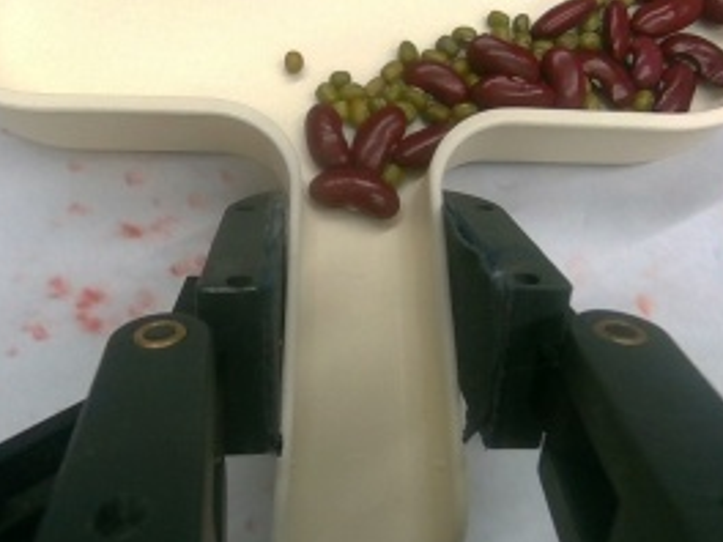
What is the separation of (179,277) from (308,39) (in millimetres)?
55

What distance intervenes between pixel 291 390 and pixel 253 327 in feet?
0.09

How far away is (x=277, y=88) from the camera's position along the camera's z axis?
117 millimetres

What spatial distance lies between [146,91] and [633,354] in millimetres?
96

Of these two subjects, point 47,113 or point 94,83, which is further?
point 94,83

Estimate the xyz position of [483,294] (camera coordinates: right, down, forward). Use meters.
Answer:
(0.015, 0.003, 0.077)

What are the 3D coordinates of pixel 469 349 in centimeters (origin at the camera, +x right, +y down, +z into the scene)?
(1.5, 1.1, 8.2)

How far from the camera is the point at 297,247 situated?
0.10 m

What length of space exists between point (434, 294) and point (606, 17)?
0.07 m

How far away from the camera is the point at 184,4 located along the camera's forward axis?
0.404ft

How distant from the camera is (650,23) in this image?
119 millimetres

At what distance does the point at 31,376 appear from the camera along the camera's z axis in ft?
0.35

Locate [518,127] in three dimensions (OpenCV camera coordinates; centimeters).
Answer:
(2.6, -2.3, 9.9)

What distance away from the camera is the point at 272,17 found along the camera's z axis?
123mm

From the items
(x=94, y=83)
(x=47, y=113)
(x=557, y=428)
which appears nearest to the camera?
(x=557, y=428)

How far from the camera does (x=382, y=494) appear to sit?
3.61 inches

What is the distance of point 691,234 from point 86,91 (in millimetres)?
124

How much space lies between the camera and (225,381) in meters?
0.07

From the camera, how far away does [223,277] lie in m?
0.07

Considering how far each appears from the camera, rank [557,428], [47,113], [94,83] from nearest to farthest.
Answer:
[557,428], [47,113], [94,83]

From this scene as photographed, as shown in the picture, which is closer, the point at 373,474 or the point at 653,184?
the point at 373,474

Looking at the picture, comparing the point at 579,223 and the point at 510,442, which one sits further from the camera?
the point at 579,223
